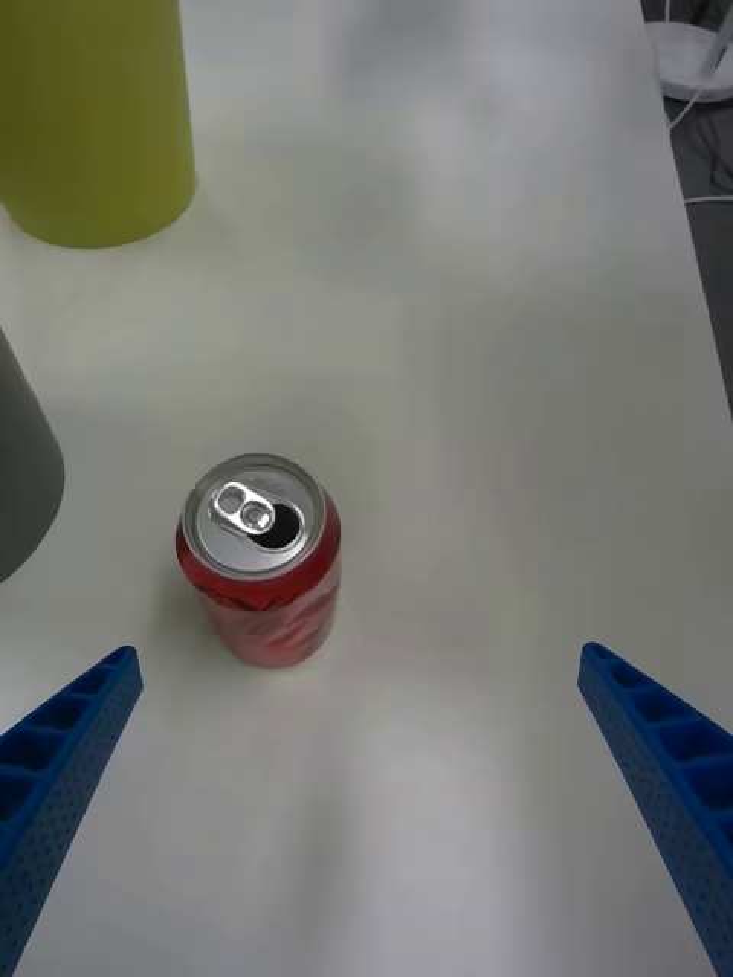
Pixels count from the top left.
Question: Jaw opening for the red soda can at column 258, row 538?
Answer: about 0.064 metres

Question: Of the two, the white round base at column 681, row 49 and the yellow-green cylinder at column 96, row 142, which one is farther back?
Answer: the white round base

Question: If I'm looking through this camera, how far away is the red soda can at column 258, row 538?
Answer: about 0.230 metres

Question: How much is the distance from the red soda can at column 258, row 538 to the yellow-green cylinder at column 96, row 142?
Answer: about 0.341 metres

